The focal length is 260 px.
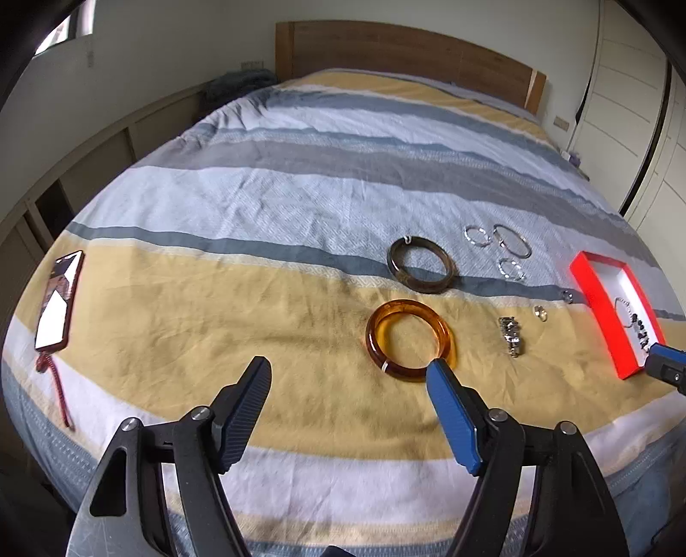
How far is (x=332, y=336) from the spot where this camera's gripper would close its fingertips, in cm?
8.6

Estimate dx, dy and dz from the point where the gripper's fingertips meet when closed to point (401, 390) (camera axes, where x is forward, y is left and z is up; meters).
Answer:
(0.062, -0.041, -0.041)

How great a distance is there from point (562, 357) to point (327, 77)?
148.1cm

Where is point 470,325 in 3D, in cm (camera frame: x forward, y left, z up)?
(23.6, -11.7, -3.2)

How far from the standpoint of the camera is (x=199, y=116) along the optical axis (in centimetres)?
120.9

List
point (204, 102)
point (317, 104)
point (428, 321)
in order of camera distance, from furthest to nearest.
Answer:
point (204, 102) → point (317, 104) → point (428, 321)

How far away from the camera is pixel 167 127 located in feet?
3.256

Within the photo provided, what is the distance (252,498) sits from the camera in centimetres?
12.9

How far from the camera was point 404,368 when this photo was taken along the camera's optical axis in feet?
0.650

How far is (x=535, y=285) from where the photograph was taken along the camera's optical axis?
0.914 feet

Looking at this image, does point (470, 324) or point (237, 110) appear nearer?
point (470, 324)

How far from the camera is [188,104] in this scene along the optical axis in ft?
3.503

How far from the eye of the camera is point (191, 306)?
0.698 feet

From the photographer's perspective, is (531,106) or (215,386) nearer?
(215,386)

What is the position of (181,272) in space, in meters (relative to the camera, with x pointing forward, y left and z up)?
(0.233, 0.173, 0.020)

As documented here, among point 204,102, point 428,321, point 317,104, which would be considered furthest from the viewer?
point 204,102

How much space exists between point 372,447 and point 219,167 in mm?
466

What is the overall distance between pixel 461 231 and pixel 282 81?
5.714ft

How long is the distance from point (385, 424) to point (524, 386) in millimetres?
135

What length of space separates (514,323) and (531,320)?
0.094ft

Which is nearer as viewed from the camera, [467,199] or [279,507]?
[279,507]

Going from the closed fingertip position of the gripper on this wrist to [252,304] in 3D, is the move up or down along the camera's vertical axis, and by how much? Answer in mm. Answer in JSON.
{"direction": "up", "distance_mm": 23}

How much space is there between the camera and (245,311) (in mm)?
219

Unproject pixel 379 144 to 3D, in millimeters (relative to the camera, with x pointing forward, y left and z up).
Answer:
(524, -67, 330)

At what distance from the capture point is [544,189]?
1.663 feet

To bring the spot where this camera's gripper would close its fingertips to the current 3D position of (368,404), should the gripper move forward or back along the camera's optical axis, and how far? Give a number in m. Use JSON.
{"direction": "forward", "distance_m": 0.053}

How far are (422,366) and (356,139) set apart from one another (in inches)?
20.47
